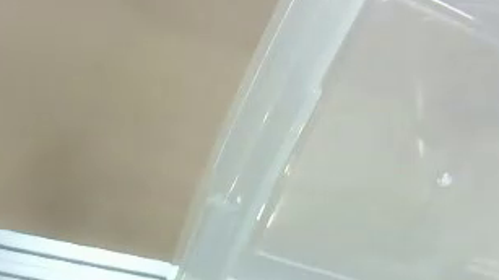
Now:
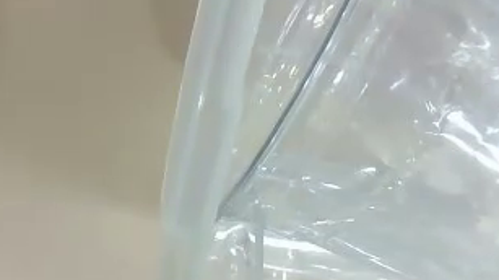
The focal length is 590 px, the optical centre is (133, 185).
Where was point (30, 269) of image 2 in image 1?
[12, 73]
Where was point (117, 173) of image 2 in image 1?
out of view
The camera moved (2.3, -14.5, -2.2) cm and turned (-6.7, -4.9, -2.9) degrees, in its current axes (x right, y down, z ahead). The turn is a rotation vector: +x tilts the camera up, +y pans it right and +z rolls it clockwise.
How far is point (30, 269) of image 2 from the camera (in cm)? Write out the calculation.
In image 1: (12, 73)
Lens distortion: small
With the camera's turn undone = (12, 73) rotated by (6.7, 4.9, 2.9) degrees = (69, -3)
Parallax in y = -3 − 269 = -272 px
Pixels from centre = -3 − 185 = -188 px
Depth = (focal length × move down − pixels from centre × move ahead) ÷ parallax = (590 × (-14.5) − (-188) × (-2.2)) ÷ (-272) = (-8555 − 413.6) ÷ (-272) = -8968.6 ÷ (-272) = 33.0 cm
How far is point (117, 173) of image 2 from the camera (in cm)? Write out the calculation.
In image 1: out of view, so can't triangulate
Depth by eye ≈ 28.6 cm
